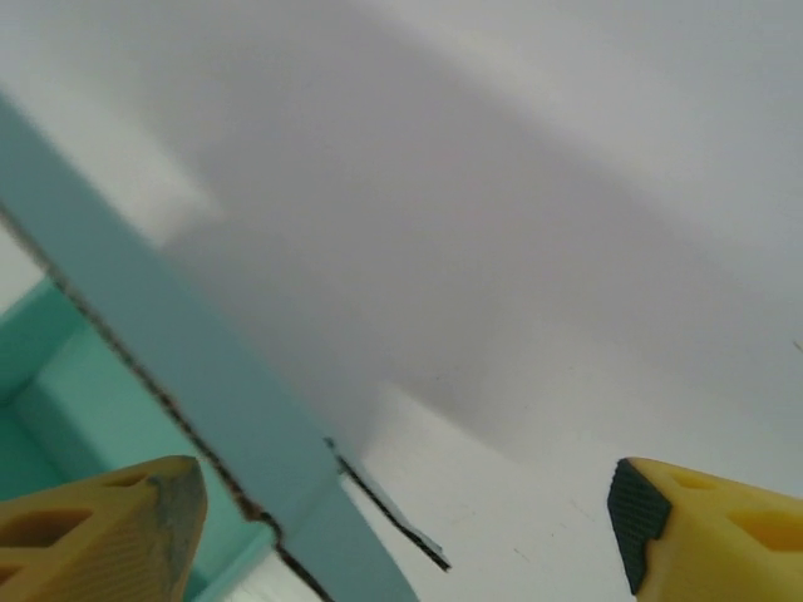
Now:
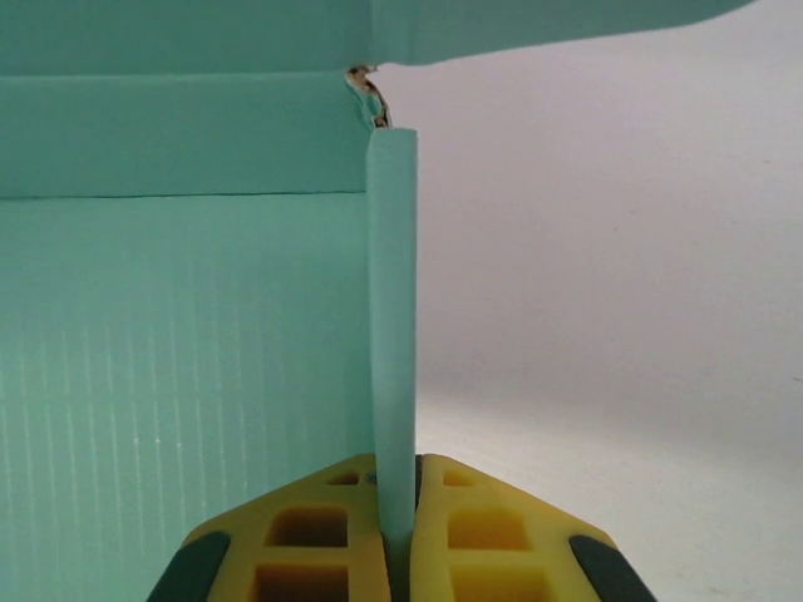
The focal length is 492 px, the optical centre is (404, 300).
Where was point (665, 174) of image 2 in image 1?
[499, 346]
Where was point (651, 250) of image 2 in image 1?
[461, 404]
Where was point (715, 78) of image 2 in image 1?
[572, 280]
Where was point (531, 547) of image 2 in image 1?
on the gripper
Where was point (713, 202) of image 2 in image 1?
[523, 384]
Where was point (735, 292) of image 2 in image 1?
[506, 465]
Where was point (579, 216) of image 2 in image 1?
[418, 352]
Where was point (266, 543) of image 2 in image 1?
on the gripper
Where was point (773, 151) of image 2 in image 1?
[585, 361]
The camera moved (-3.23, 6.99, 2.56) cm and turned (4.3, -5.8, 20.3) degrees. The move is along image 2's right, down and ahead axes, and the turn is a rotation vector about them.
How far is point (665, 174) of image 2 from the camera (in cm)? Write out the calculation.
Match in image 1: (499, 346)
Lens distortion: small
Without the rotation = (499, 346) rotated by (-4.3, 5.8, -20.3) degrees = (569, 338)
Parallax in y = 338 - 174 = 164 px
Pixels from centre = 338 - 300 = 38 px
Depth = (focal length * move down - pixels from centre * move ahead) / parallax = (492 * 6.99 - 38 * 2.56) / 164 = (3439.08 - 97.28) / 164 = 3341.8 / 164 = 20.4 cm
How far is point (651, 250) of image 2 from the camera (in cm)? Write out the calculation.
Match in image 1: (461, 404)
Lens distortion: small
Without the rotation = (461, 404) rotated by (-4.3, 5.8, -20.3) degrees = (553, 409)
Parallax in y = 409 - 250 = 159 px
Pixels from centre = 409 - 300 = 109 px
Depth = (focal length * move down - pixels from centre * move ahead) / parallax = (492 * 6.99 - 109 * 2.56) / 159 = (3439.08 - 279.04) / 159 = 3160.04 / 159 = 19.9 cm
